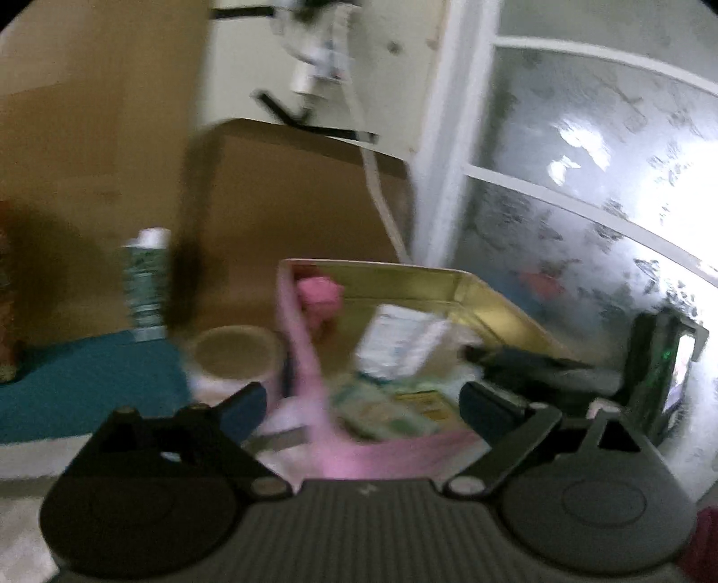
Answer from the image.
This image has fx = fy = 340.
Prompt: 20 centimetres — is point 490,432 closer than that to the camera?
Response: Yep.

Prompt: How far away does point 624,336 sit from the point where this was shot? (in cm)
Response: 38.1 centimetres.

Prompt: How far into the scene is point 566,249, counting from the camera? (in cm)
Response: 43.6 centimetres.

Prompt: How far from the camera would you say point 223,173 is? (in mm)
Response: 362 millimetres.

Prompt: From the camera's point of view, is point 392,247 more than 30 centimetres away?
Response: Yep.

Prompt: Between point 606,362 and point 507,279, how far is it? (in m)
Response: 0.219 metres.

